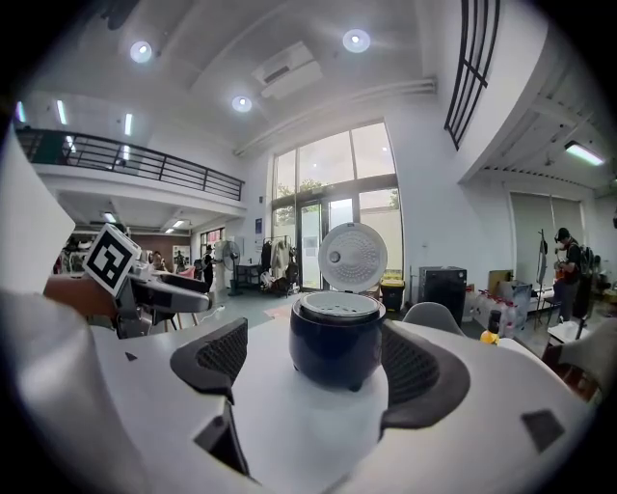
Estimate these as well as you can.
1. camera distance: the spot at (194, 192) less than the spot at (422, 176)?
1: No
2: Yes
1: No
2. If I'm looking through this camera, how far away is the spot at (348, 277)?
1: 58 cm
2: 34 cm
1: 58 cm
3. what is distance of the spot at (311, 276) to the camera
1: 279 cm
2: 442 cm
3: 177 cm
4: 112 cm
2: 442 cm
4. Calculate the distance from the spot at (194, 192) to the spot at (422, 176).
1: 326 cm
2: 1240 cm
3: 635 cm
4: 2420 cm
3: 635 cm
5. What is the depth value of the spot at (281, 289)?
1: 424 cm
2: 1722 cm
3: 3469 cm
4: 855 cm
1: 424 cm
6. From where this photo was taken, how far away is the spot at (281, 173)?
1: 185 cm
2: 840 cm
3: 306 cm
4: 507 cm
4: 507 cm
